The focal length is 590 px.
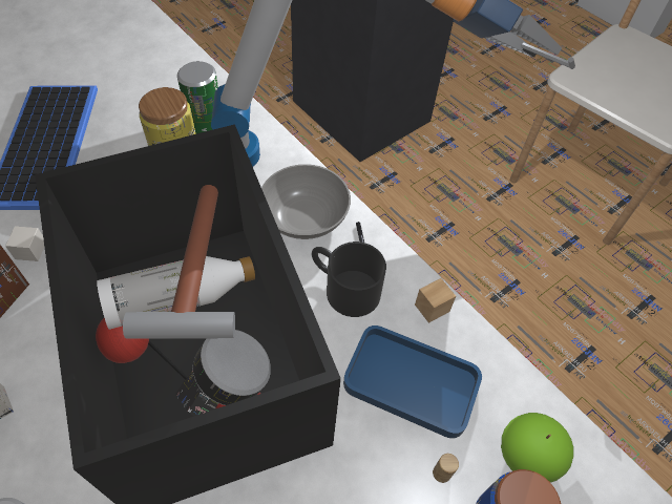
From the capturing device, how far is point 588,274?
199.7cm

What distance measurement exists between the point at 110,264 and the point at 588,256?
5.415ft

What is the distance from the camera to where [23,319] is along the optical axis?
0.845m

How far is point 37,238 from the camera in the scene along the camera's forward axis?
0.894 meters

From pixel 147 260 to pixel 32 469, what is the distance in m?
0.332

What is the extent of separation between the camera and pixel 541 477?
655mm

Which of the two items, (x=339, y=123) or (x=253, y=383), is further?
(x=339, y=123)

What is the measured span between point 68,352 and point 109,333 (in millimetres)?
111

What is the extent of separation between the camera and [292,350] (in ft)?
2.588

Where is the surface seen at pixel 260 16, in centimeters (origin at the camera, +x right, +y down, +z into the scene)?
(-10.2, -31.9, 79.8)

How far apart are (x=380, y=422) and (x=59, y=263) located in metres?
0.448

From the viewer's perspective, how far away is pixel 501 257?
6.632 ft

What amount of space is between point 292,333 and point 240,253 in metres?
0.229

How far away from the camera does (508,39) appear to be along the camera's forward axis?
92.6 centimetres

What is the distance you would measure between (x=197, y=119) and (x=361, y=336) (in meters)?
0.492

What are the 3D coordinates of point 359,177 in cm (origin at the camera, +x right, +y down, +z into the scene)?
(8.6, -27.4, 220.2)

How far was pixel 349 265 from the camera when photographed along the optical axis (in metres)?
0.899

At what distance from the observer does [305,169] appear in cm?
98.0

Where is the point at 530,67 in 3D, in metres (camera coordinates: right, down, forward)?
(0.829, -0.788, 2.594)
